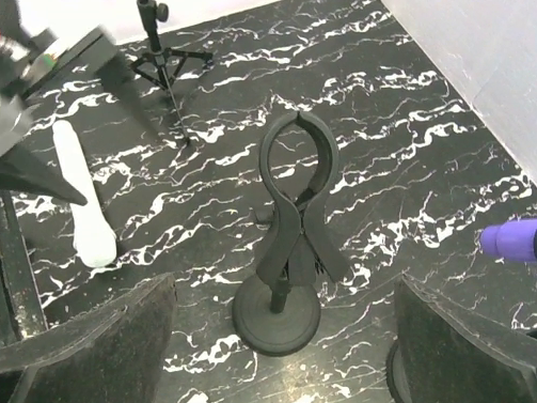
1. Hey, how would you shift the round-based stand located at (271,334) so it ends up where the black curved clip located at (298,250) is? Use the camera's left/right, up/down and forward/back.
Right by 1.0 in / up by 4.5 in / back by 10.5 in.
2. Which way — left or right — should the gripper slide to avoid the purple microphone?
Left.
3. Judging by the image, which way, down or up, should the purple microphone go to reach the round-based stand located at (271,334)?
Down.
4. Advancing 10 in: do the gripper fingertips stop short of the purple microphone? Return a boolean.
False
